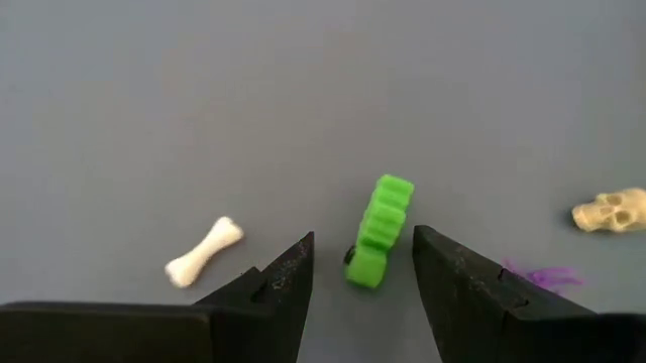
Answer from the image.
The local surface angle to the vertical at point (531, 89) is 90°.
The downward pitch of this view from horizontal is 68°.
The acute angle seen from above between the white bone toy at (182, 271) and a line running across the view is 47°.
